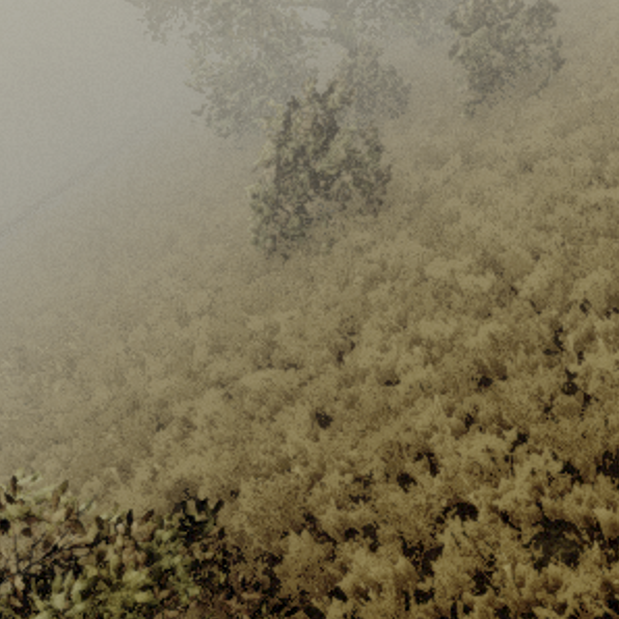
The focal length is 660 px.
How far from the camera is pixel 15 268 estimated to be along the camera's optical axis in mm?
28762

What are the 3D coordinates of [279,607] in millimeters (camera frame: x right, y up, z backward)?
(-252, -2569, -5668)

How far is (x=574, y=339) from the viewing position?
7.80m

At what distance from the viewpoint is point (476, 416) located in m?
7.50

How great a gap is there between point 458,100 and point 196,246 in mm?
8357

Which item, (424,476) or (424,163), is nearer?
(424,476)

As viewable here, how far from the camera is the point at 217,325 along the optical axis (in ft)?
39.7

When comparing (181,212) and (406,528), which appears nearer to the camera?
(406,528)

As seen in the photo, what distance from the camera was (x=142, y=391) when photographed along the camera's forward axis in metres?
12.0

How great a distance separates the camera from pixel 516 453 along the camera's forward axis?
6.56 m

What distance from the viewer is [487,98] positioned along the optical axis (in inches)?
643

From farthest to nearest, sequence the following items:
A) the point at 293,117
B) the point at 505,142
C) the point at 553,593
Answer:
the point at 505,142 → the point at 293,117 → the point at 553,593

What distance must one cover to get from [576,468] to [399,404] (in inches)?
95.5

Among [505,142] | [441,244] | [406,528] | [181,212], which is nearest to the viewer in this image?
[406,528]

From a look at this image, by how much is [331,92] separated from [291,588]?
10.6 metres

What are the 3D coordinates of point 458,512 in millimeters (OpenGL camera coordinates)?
(1527, -2080, -6686)

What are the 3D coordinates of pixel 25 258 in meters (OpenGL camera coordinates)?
(-12.72, 2.25, -30.67)

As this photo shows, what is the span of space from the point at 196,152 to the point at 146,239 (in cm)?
1341

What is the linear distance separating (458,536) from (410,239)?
698 cm

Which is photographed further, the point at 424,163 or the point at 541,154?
the point at 424,163

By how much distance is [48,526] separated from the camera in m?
4.97
